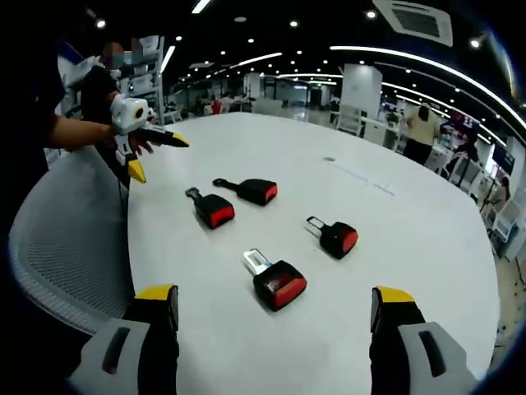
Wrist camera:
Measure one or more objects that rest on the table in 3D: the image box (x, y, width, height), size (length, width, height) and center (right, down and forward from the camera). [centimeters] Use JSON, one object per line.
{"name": "black red seatbelt buckle", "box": [243, 249, 64, 62], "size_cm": [9.6, 4.9, 2.9], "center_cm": [0.1, 9.6, 19.8]}
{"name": "black red seatbelt buckle", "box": [307, 216, 51, 43], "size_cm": [9.3, 4.5, 3.3], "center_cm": [10.2, 5.5, 25.7]}

